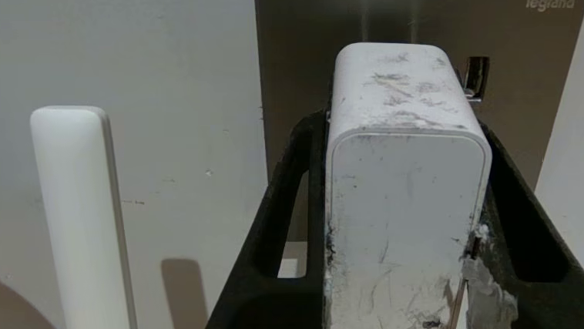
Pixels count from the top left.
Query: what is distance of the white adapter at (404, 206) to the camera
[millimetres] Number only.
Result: 93
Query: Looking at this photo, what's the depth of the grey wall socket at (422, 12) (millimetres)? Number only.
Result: 129
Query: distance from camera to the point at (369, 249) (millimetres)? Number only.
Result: 99
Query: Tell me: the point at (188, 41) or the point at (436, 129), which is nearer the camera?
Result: point at (436, 129)
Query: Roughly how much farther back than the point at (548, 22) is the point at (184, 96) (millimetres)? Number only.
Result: 29
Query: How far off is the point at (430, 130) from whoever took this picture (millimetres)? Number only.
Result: 87
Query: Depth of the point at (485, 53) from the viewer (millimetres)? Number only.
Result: 135
